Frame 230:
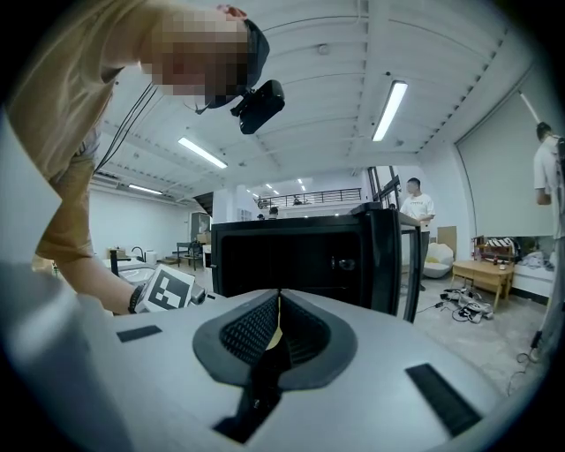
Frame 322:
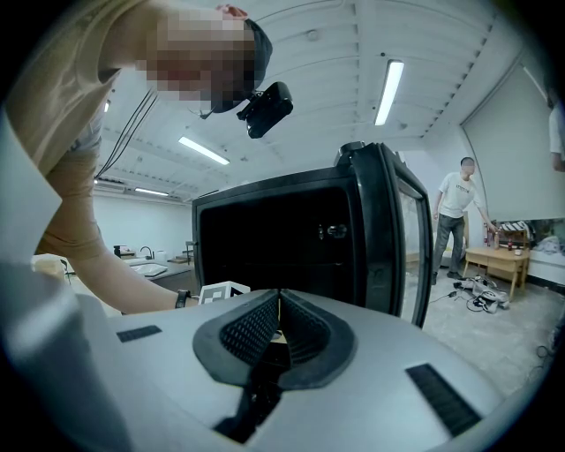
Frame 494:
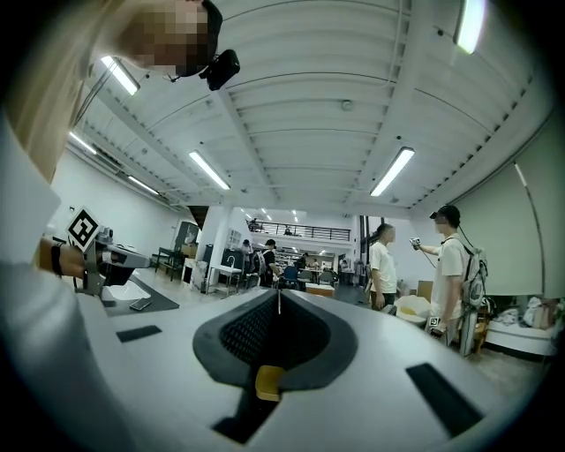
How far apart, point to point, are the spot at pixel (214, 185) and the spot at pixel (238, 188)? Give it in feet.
~2.2 feet
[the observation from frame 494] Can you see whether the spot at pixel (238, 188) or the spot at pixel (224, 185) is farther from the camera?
the spot at pixel (238, 188)
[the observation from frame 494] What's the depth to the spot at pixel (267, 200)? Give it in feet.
~12.4 feet
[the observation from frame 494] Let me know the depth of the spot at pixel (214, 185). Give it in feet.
~10.9 feet
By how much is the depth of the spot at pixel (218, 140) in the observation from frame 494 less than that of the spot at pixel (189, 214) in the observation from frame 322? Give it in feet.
10.5 feet
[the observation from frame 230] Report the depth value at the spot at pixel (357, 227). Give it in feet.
~0.8 feet
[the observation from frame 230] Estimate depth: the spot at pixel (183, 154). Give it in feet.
~8.0 feet
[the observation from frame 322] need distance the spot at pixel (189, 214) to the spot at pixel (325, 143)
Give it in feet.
~18.8 feet
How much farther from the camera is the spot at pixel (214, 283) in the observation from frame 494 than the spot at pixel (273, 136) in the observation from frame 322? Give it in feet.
2.9 feet
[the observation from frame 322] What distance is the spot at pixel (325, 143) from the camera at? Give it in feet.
~9.0 feet
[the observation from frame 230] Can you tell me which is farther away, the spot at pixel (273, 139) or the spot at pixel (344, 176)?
the spot at pixel (344, 176)
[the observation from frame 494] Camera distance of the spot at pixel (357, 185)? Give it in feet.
~8.1 feet
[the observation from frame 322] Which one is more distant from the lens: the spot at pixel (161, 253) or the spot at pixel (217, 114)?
the spot at pixel (161, 253)
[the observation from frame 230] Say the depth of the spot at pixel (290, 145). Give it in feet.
~8.4 feet
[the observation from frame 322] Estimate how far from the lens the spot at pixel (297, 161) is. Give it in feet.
~11.6 feet
